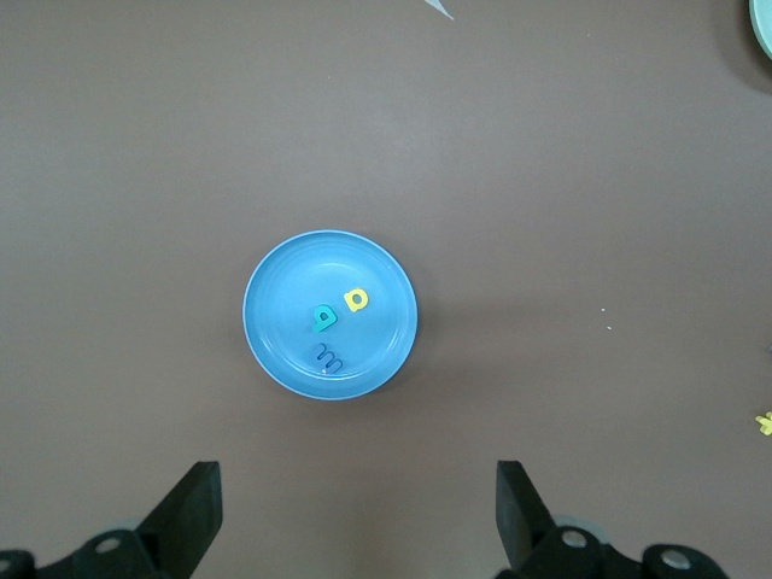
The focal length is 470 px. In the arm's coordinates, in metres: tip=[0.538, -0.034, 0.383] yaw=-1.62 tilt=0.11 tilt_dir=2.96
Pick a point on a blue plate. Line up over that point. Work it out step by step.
Blue plate: at (331, 308)
Going straight down, the gripper lands at: (385, 284)
Error right in the picture ≈ -0.064 m
Error up in the picture ≈ -0.028 m
Picture right, in the arm's axes = (cos(yaw), sin(yaw)) = (cos(-1.62), sin(-1.62)) = (-0.049, -0.999)
Picture up, in the arm's axes = (-sin(yaw), cos(yaw)) = (0.999, -0.049)
Move = error right × picture right + error up × picture up = -0.064 × (-0.049, -0.999) + (-0.028) × (0.999, -0.049) = (-0.025, 0.065) m
New position = tip + move = (0.538, -0.034) + (-0.025, 0.065) = (0.513, 0.031) m
Distance to move = √((-0.025)² + 0.065²) = 0.070 m
Lined up already (within 0.02 m)? 0.070 ≥ 0.02, so no
